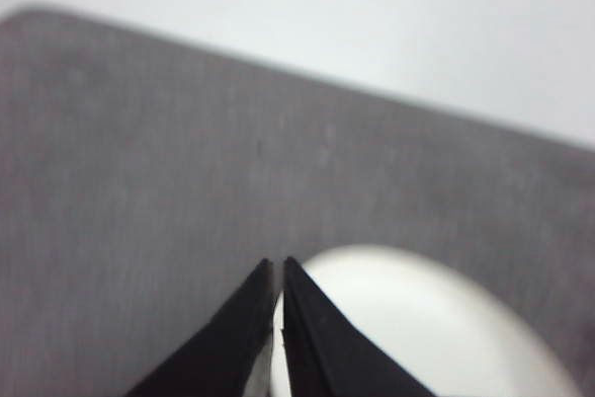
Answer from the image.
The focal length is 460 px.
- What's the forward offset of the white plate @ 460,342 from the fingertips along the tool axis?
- 0.164 meters
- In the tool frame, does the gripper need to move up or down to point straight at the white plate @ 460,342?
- down
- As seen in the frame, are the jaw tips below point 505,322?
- no
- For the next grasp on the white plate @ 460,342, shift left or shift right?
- right
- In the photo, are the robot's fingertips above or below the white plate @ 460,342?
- above
